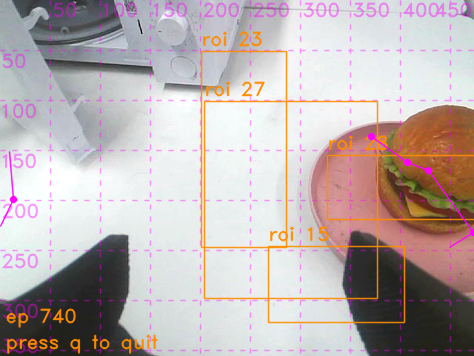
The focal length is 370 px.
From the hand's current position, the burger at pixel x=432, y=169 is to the right.
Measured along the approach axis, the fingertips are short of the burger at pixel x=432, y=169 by 18.6 centimeters.
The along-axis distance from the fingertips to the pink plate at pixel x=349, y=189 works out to 26.9 centimeters.
